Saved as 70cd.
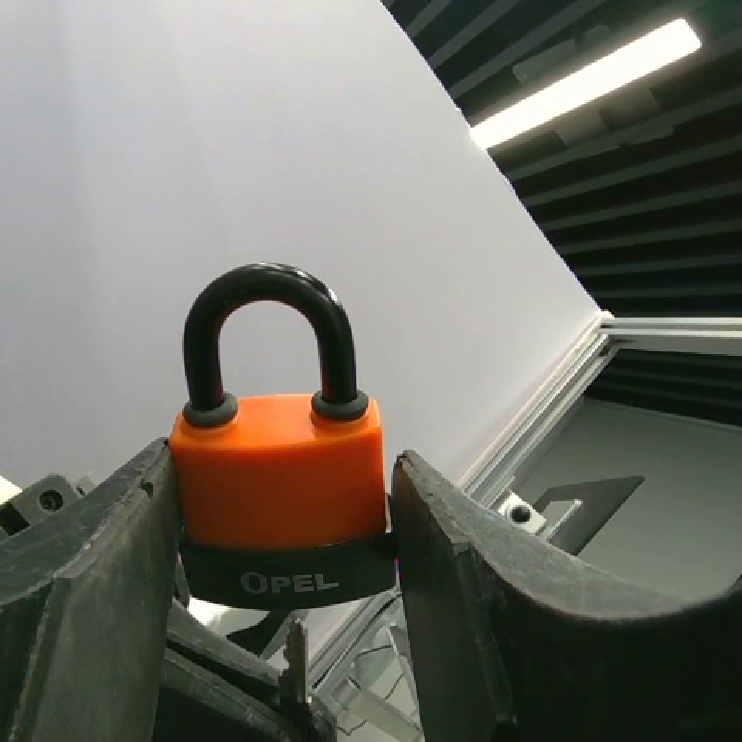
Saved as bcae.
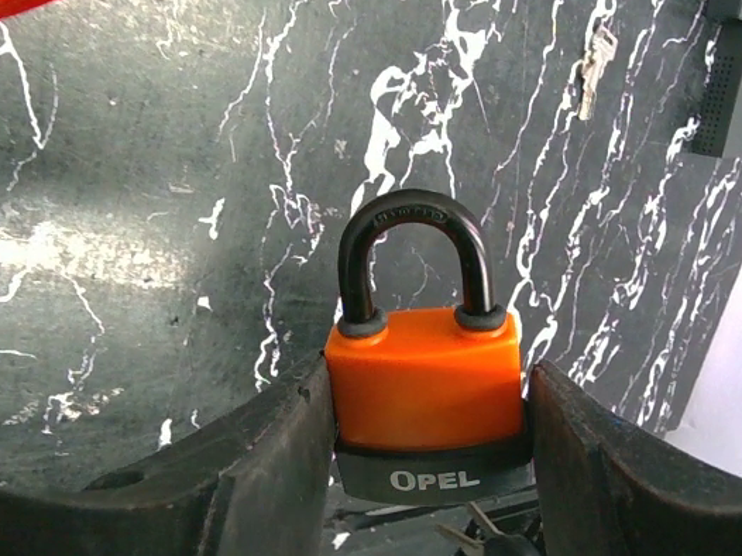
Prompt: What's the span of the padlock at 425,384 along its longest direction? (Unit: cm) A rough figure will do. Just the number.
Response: 7

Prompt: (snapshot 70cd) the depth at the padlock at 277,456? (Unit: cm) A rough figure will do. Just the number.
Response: 12

